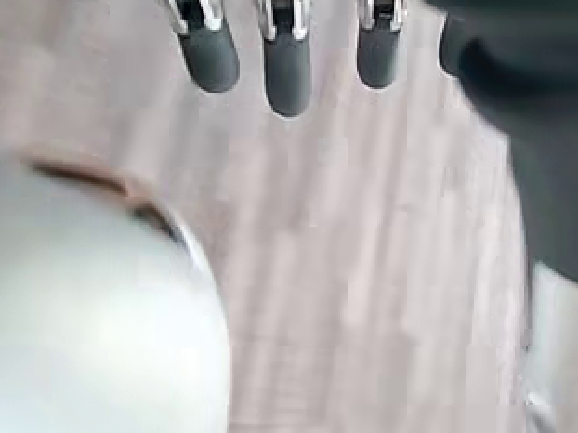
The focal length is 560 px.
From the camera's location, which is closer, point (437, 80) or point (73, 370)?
point (73, 370)

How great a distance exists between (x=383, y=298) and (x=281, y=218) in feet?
0.679

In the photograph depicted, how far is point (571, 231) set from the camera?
0.061 meters

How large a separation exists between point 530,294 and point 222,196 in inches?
25.27

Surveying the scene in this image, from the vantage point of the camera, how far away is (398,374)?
83.5cm

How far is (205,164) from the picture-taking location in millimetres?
697

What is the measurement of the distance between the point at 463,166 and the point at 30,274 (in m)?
0.831

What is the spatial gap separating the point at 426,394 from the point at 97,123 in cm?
60.2

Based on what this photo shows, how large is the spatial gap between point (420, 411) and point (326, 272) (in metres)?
0.277

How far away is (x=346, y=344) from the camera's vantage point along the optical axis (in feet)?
2.608

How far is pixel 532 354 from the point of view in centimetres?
8.1

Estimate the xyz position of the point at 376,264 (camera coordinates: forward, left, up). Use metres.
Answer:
(0.824, -0.128, -0.070)

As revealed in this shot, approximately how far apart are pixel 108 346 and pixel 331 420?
2.165 ft

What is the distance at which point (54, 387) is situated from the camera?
0.505 ft

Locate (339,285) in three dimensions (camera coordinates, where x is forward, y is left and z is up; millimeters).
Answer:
(792, -70, -95)

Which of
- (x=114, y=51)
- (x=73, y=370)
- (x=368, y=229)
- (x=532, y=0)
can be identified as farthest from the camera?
(x=368, y=229)

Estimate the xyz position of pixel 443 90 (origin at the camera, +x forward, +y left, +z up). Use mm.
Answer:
(899, -252, 210)

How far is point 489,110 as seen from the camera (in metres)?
0.058

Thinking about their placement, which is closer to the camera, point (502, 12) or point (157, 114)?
point (502, 12)

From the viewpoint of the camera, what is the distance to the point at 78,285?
0.180m

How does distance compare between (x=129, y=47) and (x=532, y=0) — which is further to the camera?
(x=129, y=47)

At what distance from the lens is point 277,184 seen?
753mm

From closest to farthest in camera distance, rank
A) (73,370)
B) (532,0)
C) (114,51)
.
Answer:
(532,0) < (73,370) < (114,51)
